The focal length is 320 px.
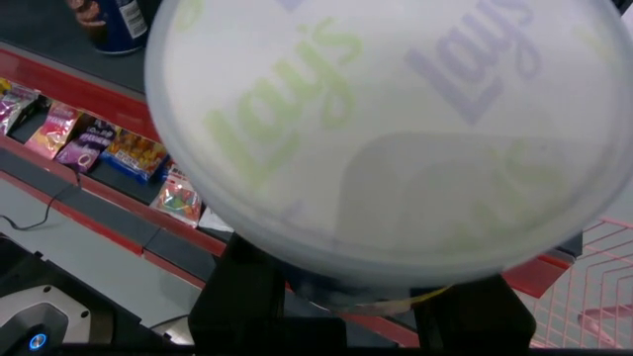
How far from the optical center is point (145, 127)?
0.342m

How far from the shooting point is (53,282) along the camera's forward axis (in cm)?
38.0

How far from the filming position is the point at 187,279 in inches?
42.37

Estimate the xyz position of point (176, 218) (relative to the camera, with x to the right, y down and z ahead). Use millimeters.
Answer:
(-302, 89, 716)

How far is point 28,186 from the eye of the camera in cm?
126.0

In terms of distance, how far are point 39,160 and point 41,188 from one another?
508 millimetres

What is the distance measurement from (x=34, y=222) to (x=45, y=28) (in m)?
1.181

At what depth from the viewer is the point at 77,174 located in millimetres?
804

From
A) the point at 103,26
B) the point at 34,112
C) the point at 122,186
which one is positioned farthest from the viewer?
the point at 34,112

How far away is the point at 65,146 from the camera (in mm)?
828

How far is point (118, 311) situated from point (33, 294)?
3.77 inches

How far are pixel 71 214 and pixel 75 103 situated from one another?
107.0 centimetres

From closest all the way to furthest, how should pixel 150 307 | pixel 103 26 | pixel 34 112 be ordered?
1. pixel 103 26
2. pixel 34 112
3. pixel 150 307

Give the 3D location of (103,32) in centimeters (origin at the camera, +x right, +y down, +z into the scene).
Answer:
(-22.1, -15.3, 34.2)

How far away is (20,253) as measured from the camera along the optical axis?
405 millimetres

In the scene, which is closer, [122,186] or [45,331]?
[45,331]

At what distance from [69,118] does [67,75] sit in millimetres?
623

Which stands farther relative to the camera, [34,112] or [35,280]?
[34,112]

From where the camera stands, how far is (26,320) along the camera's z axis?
0.353m

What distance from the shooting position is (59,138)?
2.745 ft

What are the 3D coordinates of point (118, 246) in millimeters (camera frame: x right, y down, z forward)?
(-710, 252, 1182)

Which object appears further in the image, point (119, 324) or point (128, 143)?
point (128, 143)

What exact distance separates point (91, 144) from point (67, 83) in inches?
21.32
